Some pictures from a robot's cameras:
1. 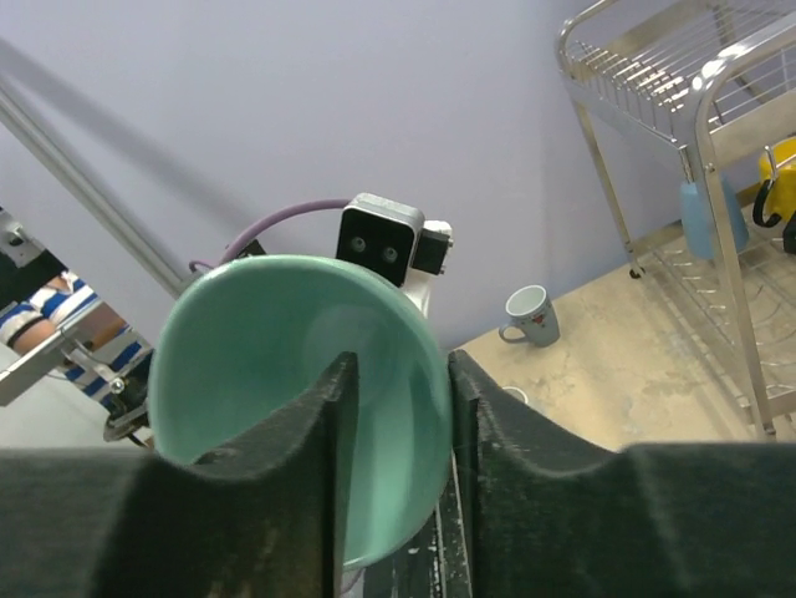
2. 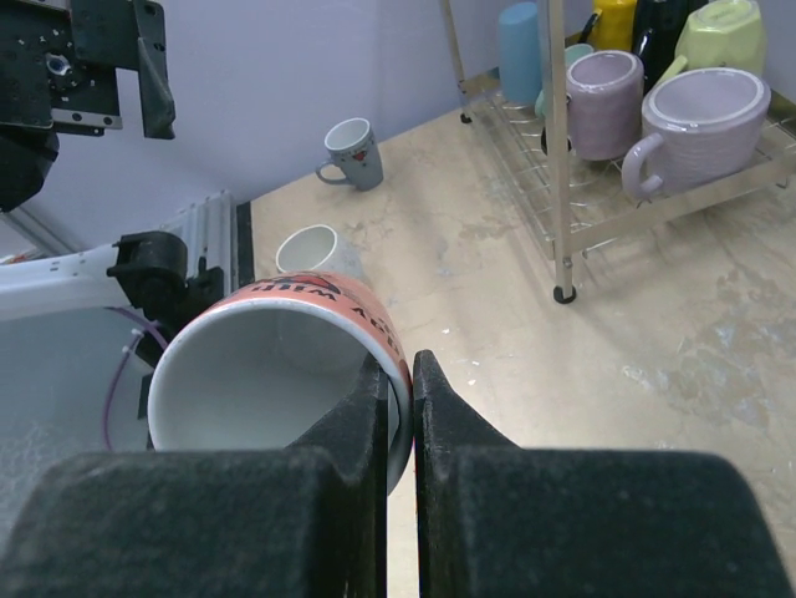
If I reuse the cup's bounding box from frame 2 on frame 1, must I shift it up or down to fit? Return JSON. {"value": "down"}
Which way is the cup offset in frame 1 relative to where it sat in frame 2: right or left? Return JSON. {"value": "right"}
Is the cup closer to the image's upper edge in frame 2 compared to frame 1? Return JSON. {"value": "yes"}
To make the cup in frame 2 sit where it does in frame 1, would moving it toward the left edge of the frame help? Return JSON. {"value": "no"}
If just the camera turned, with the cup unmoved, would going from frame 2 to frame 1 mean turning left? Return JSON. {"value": "yes"}
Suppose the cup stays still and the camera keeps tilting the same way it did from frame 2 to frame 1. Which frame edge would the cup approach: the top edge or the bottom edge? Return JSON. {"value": "the bottom edge"}
